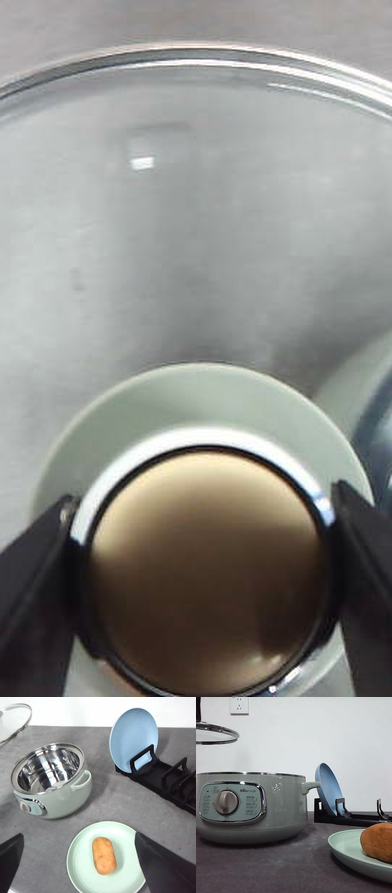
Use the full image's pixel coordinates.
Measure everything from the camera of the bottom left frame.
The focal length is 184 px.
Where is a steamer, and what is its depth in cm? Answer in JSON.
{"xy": [51, 778], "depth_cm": 66.3}
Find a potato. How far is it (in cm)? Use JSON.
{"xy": [104, 855], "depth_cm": 42.3}
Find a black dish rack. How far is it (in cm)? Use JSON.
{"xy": [174, 785], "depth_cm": 54.5}
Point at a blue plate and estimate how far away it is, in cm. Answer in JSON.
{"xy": [133, 736], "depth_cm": 61.6}
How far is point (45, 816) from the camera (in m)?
0.561
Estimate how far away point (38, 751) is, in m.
0.627
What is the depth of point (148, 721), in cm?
60.7
